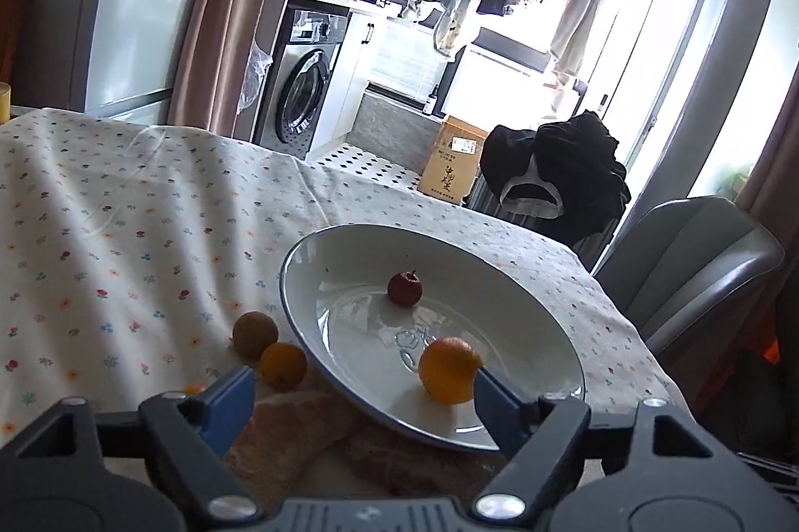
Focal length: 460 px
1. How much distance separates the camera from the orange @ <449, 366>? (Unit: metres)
0.25 metres
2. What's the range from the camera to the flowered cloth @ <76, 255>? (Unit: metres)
0.25 metres
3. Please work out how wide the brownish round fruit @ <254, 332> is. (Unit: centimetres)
3 centimetres
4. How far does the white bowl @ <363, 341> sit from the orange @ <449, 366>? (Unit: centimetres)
6 centimetres
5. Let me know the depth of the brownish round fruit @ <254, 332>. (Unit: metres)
0.25 metres
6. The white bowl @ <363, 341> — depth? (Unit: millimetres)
285 millimetres
